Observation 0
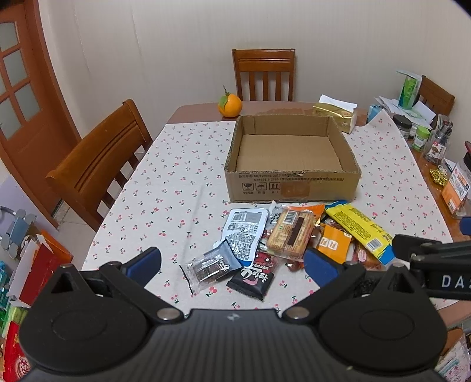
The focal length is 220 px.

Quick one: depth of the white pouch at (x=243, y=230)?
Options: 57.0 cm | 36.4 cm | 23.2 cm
36.4 cm
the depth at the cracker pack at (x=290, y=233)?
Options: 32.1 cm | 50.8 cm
32.1 cm
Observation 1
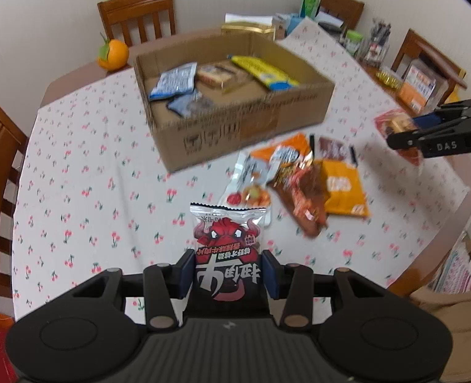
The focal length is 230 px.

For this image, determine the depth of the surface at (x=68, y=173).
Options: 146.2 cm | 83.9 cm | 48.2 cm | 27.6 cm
27.6 cm
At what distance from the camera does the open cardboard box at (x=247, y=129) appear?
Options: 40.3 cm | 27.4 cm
27.4 cm
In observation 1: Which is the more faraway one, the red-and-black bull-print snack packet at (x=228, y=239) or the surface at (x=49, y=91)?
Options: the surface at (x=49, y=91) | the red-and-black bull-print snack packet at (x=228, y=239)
the surface at (x=49, y=91)
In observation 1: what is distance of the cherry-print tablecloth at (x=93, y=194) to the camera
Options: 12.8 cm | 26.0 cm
26.0 cm
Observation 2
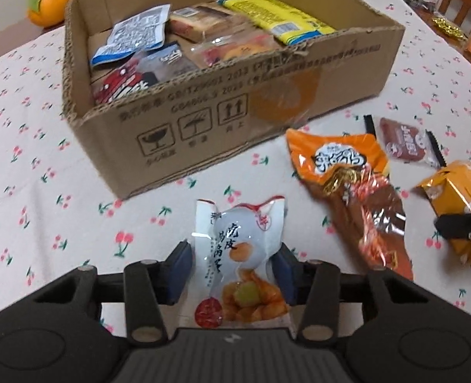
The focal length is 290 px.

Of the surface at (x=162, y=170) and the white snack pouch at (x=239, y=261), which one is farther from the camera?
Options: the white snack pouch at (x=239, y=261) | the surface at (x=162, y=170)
the surface at (x=162, y=170)
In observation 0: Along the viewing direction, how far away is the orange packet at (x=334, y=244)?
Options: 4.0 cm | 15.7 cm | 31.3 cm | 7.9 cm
31.3 cm
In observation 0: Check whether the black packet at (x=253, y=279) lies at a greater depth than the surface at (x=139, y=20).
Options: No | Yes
No
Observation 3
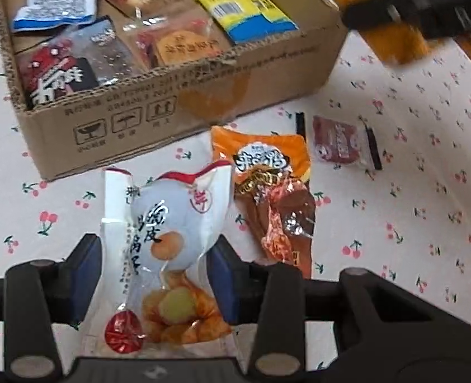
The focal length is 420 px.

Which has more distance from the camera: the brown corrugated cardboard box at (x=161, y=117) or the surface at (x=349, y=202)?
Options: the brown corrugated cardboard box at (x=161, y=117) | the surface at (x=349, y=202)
the surface at (x=349, y=202)
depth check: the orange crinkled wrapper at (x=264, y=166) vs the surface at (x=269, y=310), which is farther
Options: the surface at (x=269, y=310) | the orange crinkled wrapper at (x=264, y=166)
the orange crinkled wrapper at (x=264, y=166)
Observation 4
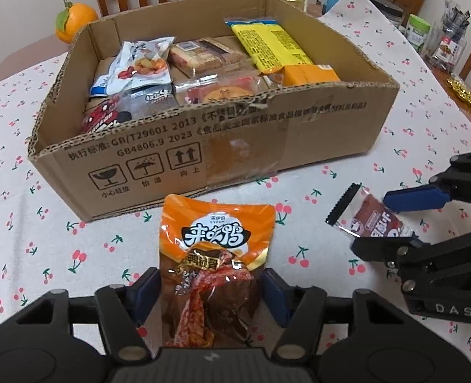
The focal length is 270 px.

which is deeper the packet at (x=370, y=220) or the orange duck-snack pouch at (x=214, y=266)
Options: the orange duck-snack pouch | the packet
the packet
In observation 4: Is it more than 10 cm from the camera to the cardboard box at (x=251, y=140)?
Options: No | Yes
Yes
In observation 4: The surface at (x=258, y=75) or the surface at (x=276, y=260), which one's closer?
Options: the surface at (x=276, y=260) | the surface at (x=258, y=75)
the surface at (x=276, y=260)
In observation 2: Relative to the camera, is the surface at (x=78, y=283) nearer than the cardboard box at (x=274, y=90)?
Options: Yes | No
Yes
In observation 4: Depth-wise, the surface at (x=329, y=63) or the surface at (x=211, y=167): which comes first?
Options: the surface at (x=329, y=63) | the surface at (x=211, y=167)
the surface at (x=211, y=167)
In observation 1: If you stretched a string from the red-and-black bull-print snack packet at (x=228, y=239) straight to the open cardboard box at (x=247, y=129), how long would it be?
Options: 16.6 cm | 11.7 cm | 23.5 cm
16.6 cm
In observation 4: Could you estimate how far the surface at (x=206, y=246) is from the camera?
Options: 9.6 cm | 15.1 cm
15.1 cm
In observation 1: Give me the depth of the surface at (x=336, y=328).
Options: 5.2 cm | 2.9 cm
5.2 cm
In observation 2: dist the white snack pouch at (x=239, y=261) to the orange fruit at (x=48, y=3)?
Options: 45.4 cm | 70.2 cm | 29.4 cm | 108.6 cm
45.4 cm
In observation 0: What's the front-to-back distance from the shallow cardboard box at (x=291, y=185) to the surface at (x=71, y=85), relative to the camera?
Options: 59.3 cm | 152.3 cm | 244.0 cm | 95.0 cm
95.0 cm
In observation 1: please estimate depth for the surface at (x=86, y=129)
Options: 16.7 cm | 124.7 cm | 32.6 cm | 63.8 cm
32.6 cm
